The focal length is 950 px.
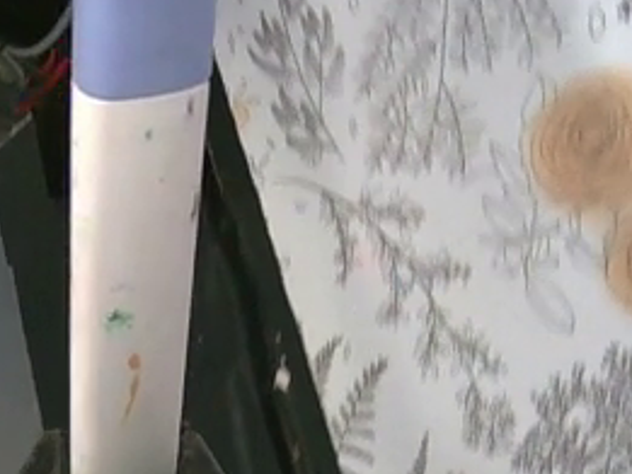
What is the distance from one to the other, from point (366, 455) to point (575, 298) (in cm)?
8.3

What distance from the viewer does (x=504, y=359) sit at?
0.977 ft

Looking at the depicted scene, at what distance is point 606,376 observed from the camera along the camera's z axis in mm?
280

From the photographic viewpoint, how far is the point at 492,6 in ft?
1.066

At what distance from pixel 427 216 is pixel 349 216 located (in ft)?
0.097

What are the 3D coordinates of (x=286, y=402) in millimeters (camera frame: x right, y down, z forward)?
(-11, 60, 345)

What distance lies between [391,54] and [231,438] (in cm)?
15.0

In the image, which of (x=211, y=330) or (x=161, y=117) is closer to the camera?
(x=161, y=117)

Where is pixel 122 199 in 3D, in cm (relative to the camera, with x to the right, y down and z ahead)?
(-2.0, -0.4, 9.6)

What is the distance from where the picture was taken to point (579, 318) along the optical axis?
11.32 inches

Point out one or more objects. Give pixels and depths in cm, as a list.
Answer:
- pen [141, 291]: 10.1 cm

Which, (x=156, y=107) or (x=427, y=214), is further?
(x=427, y=214)

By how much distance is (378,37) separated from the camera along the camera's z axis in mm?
348

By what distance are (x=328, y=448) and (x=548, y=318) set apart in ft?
0.285

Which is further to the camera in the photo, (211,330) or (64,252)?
(64,252)

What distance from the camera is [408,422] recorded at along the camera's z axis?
311 millimetres

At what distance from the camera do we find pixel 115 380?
0.104 meters

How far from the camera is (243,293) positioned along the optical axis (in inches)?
14.38
